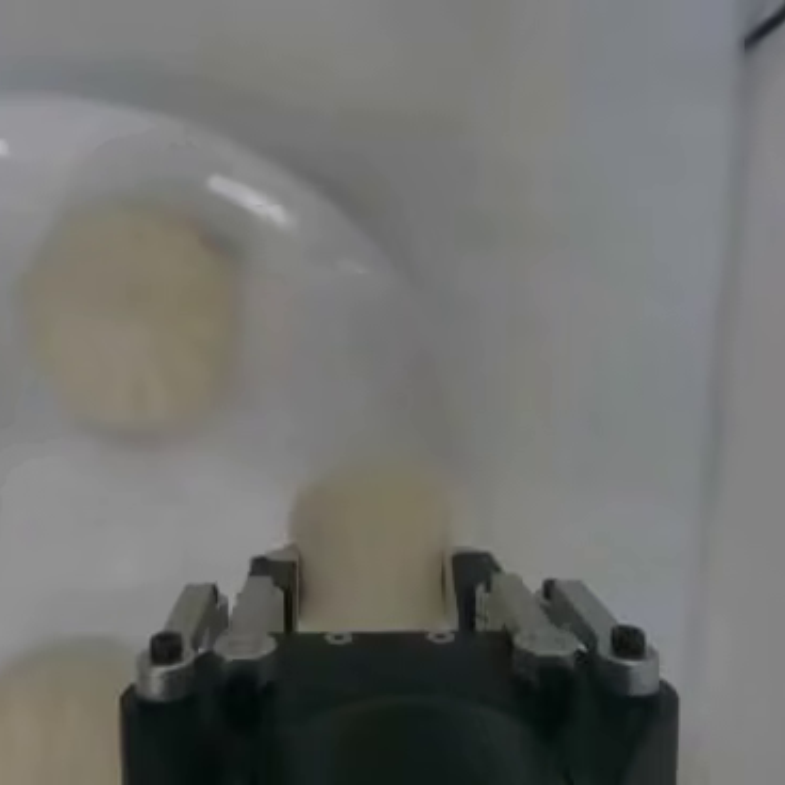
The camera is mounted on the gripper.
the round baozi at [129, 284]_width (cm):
7.9
